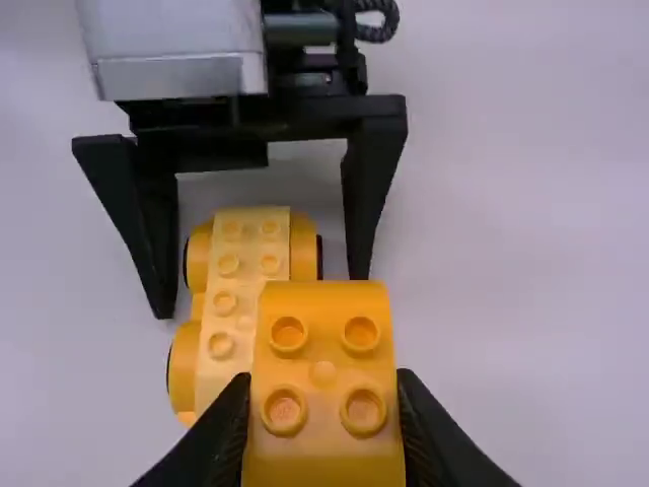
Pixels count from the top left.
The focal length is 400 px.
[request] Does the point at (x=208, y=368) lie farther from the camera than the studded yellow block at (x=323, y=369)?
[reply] yep
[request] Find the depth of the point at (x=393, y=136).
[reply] It's about 0.16 metres away.
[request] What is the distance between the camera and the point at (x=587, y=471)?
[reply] 0.16 metres from the camera.
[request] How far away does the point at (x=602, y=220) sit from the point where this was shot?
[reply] Its depth is about 0.23 metres.
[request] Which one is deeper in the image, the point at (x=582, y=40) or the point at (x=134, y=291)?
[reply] Farther: the point at (x=582, y=40)
